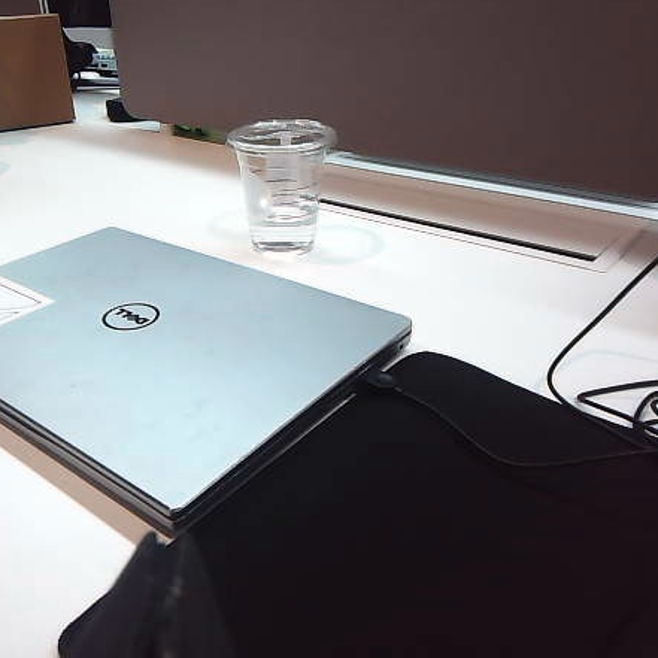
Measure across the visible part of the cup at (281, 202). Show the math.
Real span ≈ 12.1 cm
Edge pixels: (281, 120), (281, 252)
Span in pixels = 252 − 120 = 132 px
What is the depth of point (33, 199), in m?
0.810
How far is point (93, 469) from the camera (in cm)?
34.7
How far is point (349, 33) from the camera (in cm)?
78.8
